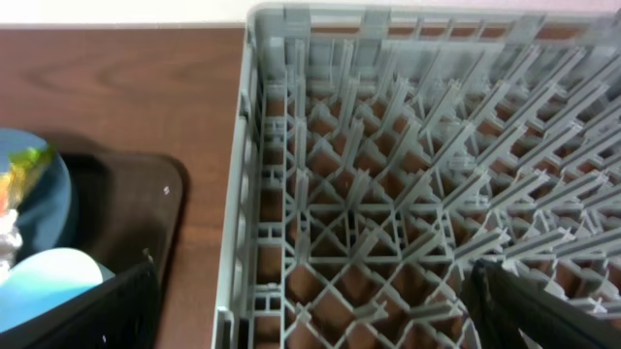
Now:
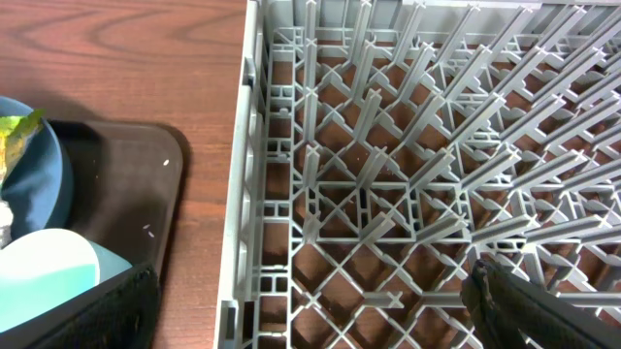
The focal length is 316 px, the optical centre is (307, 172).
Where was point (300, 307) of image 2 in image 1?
[293, 325]
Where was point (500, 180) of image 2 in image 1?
[478, 201]
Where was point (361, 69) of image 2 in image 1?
[346, 101]
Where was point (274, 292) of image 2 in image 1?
[267, 310]
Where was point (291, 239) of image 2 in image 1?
[284, 259]
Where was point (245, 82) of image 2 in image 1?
[241, 114]
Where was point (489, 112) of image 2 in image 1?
[462, 138]
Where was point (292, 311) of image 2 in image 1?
[285, 329]
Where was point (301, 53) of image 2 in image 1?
[292, 88]
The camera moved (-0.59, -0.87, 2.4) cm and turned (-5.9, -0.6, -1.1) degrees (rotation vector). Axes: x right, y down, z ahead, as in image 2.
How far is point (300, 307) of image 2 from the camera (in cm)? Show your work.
Same point in image 1: (293, 325)
Lens distortion: small
Corrected for the turn = (293, 325) rotated by (5.9, 0.6, 1.1) degrees = (294, 286)
Parallax in y = 286 − 307 = -21 px
Pixels from centre = 286 − 172 = 114 px
Depth = (focal length × move down − pixels from centre × move ahead) / parallax = (316 × (-0.87) − 114 × 2.4) / (-21) = (-274.92 − 273.6) / (-21) = -548.52 / (-21) = 26.1 cm
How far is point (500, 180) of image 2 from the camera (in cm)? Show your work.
Same point in image 1: (478, 201)
Lens distortion: small
Corrected for the turn = (478, 201) rotated by (5.9, 0.6, 1.1) degrees = (481, 172)
Parallax in x = 481 − 500 = -19 px
Pixels from centre = 481 − 307 = 174 px
Depth = (focal length × move right − pixels from centre × move ahead) / parallax = (316 × (-0.59) − 174 × 2.4) / (-19) = (-186.44 − 417.6) / (-19) = -604.04 / (-19) = 31.8 cm
